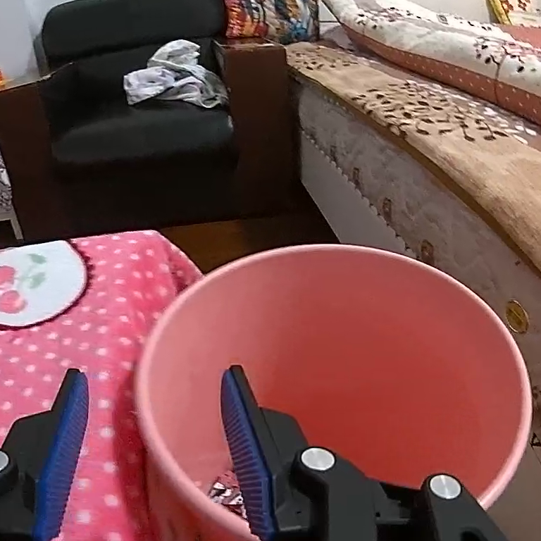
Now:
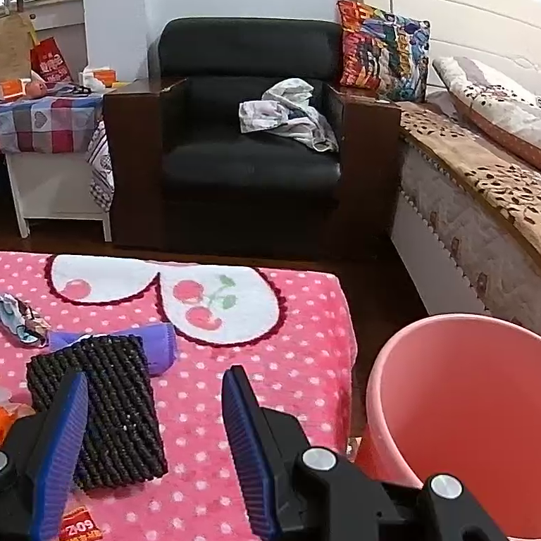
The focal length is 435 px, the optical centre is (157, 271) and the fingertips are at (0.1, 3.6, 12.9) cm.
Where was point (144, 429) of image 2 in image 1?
out of view
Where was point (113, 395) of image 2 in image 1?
out of view
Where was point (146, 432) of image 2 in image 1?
out of view
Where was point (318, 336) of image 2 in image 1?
[118, 301]
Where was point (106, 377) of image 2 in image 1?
out of view
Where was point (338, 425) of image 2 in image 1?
[117, 401]
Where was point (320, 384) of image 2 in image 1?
[107, 354]
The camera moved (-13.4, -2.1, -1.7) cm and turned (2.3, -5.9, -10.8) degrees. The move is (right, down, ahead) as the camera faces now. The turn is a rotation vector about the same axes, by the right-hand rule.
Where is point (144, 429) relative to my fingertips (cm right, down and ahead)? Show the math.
Same point in image 1: out of view, so can't triangulate
Depth ≈ 24.0 cm
Right of the camera ≈ -0.8 cm
Down from the camera ≈ 9.1 cm
Offset = (right, down, depth) - fingertips = (-0.8, 9.1, 24.0) - (0.1, 3.6, 12.9) = (-0.9, 5.5, 11.1) cm
Is that point where the fingertips would close? no
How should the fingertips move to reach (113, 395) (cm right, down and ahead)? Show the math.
Same point in image 1: out of view, so can't triangulate
Depth ≈ 25.4 cm
Right of the camera ≈ -2.7 cm
Down from the camera ≈ 7.5 cm
Offset = (right, down, depth) - fingertips = (-2.7, 7.5, 25.4) - (0.1, 3.6, 12.9) = (-2.8, 3.9, 12.5) cm
Is that point where the fingertips would close? no
